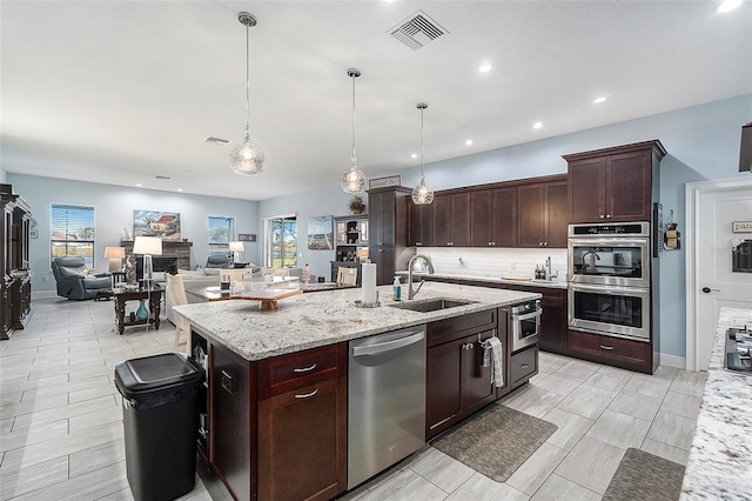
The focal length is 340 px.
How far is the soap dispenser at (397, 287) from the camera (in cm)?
296.7
